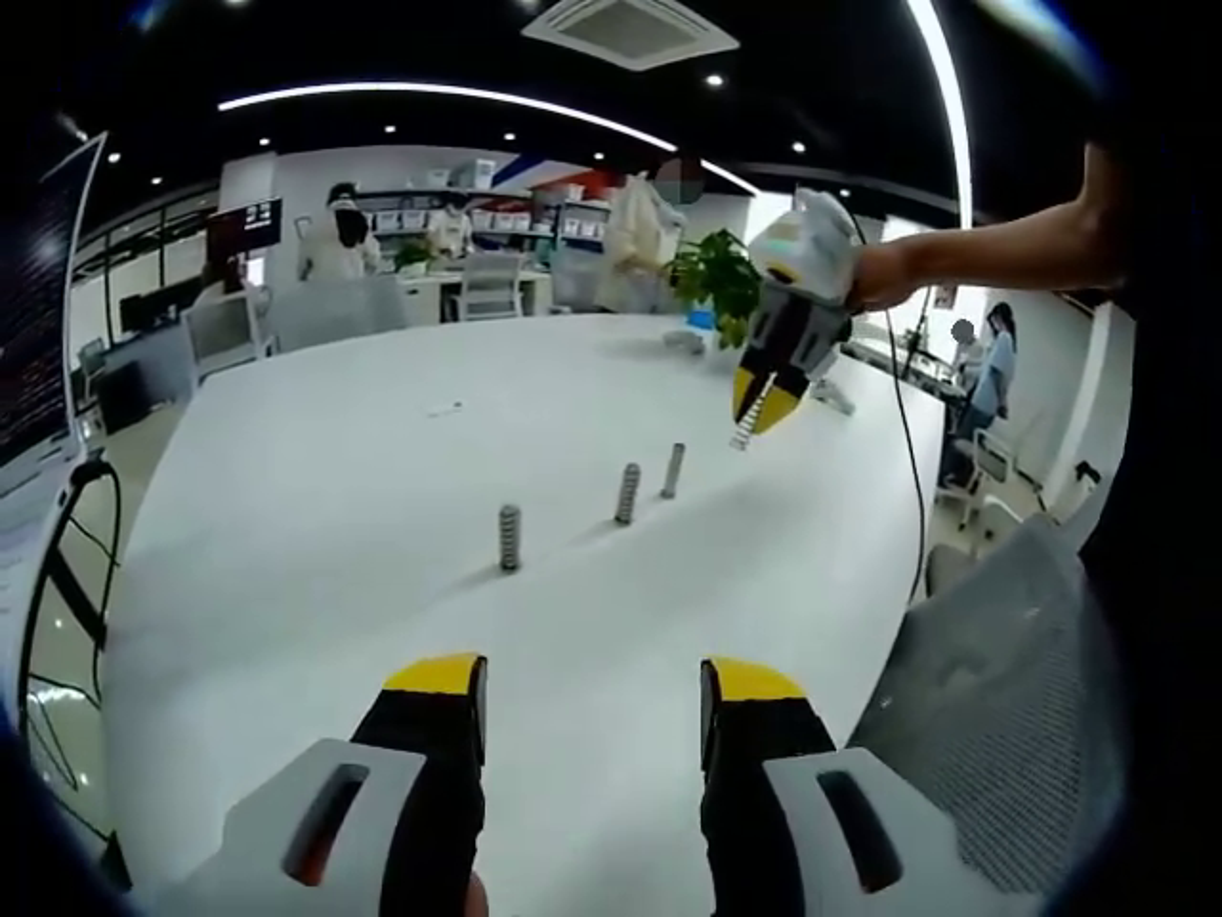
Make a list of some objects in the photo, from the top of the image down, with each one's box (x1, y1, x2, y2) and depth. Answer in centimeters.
1. green potted plant: [668, 229, 762, 350], 77.3 cm
2. green potted plant: [393, 239, 432, 275], 291.0 cm
3. white office chair: [456, 252, 523, 321], 281.9 cm
4. white office chair: [271, 275, 411, 353], 88.0 cm

